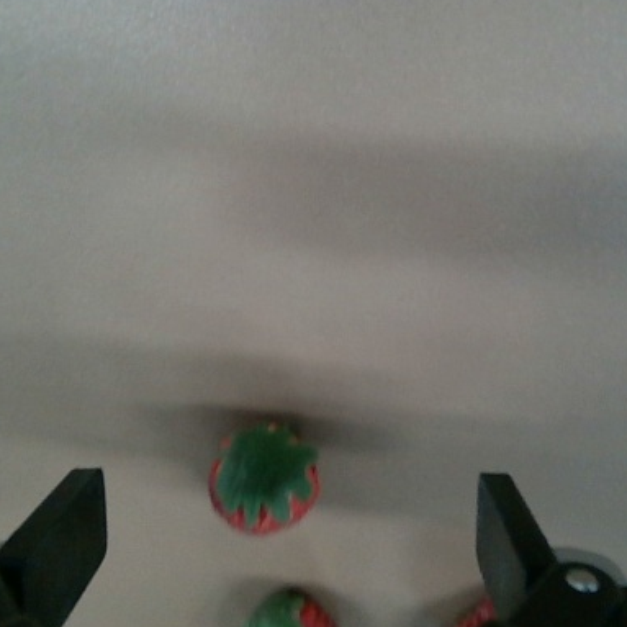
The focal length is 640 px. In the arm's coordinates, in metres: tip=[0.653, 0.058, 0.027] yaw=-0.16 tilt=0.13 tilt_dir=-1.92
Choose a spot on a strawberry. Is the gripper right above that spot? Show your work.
Strawberry: pixel (264, 483)
Spot straight below the gripper: (300, 471)
Error right in the picture ≈ -0.010 m
Error up in the picture ≈ -0.002 m
Picture right, in the arm's axes = (cos(yaw), sin(yaw)) = (cos(-0.16), sin(-0.16)) = (0.987, -0.159)
Picture up, in the arm's axes = (-sin(yaw), cos(yaw)) = (0.159, 0.987)
Move = error right · picture right + error up · picture up = -0.010 · (0.987, -0.159) + (-0.002) · (0.159, 0.987) = (-0.010, 0.000) m
Goal = tip + move = (0.653, 0.058) + (-0.010, 0.000) = (0.643, 0.058) m
Length of the move = √((-0.010)² + 0.000²) = 0.010 m
Lined up (within 0.02 m)? 0.010 < 0.02, so yes
